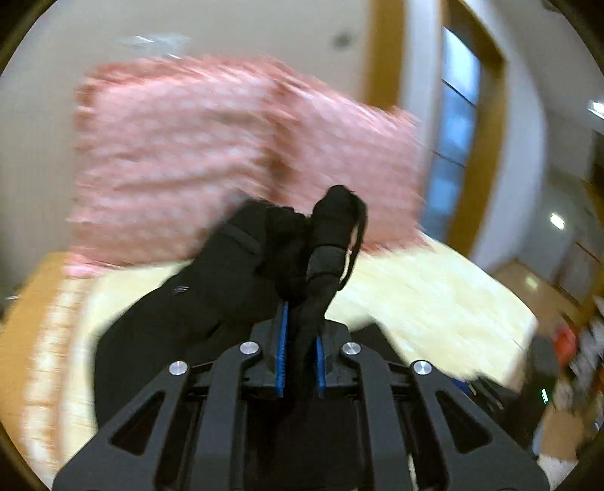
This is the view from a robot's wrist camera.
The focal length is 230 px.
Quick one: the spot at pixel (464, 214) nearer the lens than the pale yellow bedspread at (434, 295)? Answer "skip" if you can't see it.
no

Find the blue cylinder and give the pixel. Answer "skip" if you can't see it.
skip

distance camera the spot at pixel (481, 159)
1.277 metres

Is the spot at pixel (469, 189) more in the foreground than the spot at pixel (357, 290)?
no

